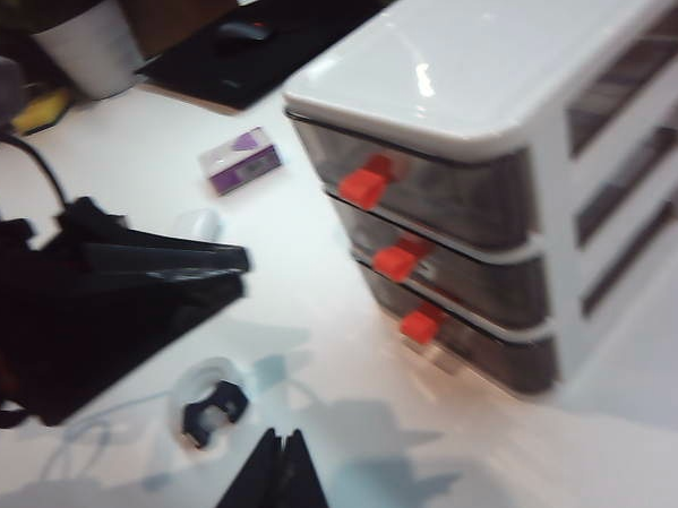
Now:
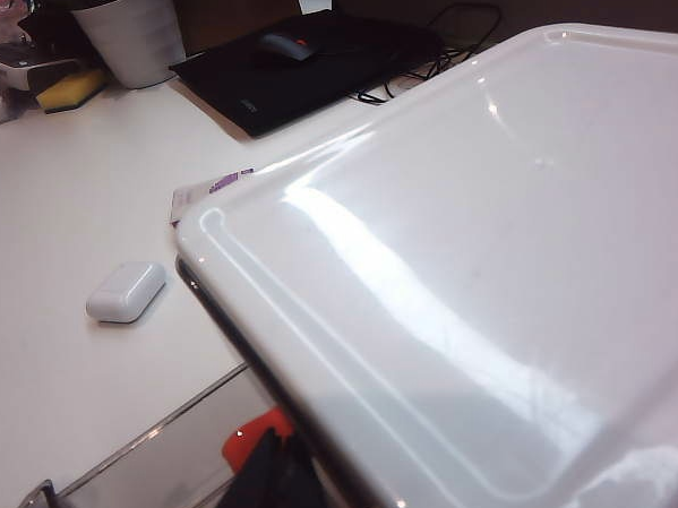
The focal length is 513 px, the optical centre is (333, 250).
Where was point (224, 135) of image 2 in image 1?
[211, 114]
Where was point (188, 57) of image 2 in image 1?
[147, 60]
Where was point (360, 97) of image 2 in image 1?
hidden
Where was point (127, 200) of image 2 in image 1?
[149, 180]
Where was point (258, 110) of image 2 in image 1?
[240, 85]
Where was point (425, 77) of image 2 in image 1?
hidden
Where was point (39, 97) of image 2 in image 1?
[13, 122]
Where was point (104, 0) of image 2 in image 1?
[62, 20]
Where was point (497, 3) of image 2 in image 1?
out of view
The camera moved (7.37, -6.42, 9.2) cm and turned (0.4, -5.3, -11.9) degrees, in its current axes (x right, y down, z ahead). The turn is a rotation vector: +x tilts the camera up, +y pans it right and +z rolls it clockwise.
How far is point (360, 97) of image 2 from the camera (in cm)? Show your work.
Same point in image 1: hidden, so can't triangulate
Estimated depth ≈ 60.5 cm
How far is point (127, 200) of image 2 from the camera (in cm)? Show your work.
Same point in image 1: (149, 180)
Lens distortion: small
Corrected for the turn = (149, 180) rotated by (-0.4, 5.3, 11.9) degrees = (218, 155)
Disparity in x = 218 - 127 = 91 px
Pixels from centre = 218 - 333 = -115 px
Depth = (focal length · move right - pixels from centre · move ahead) / disparity = (513 · 7.37 - (-115) · 9.2) / 91 = (3780.81 - (-1058)) / 91 = 4838.81 / 91 = 53.2 cm
